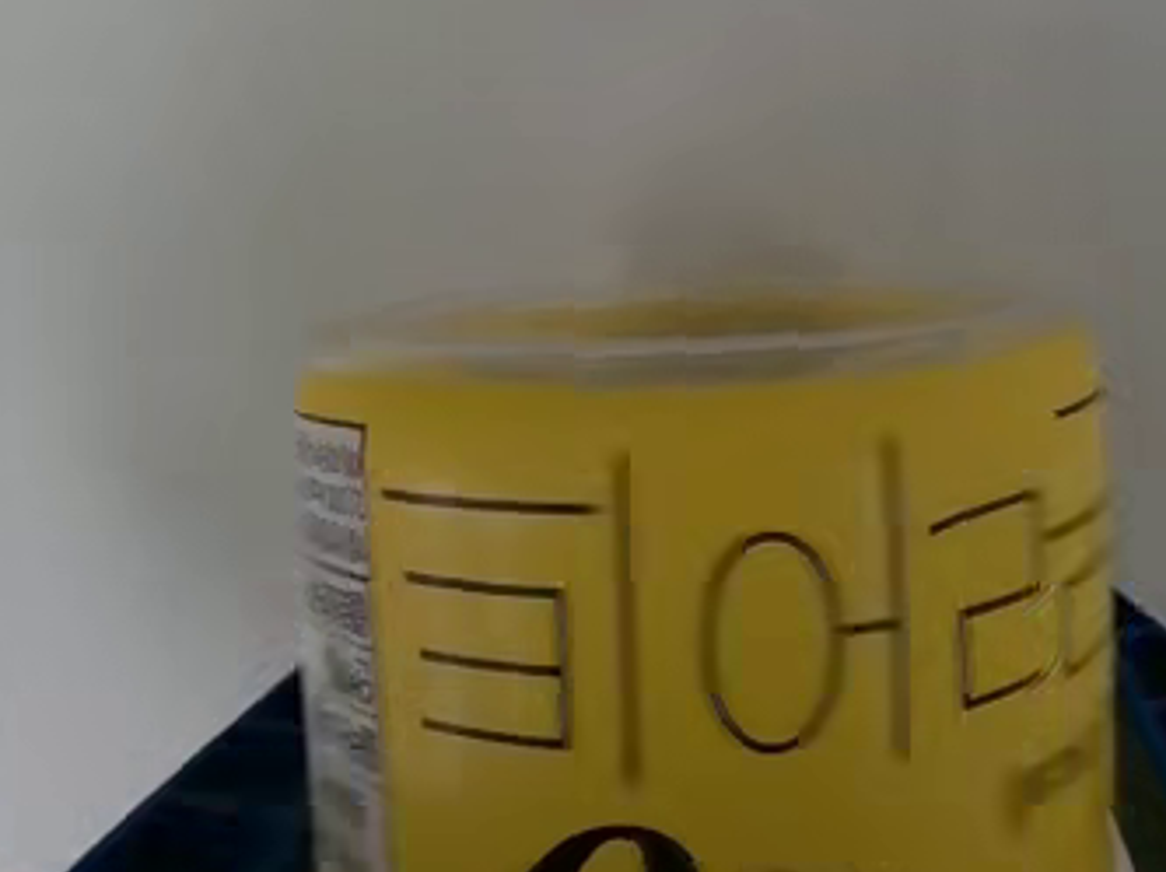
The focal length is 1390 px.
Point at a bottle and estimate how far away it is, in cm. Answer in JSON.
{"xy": [716, 824], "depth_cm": 8.3}
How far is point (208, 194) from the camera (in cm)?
15.3
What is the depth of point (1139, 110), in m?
0.138
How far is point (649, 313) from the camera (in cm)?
14.7
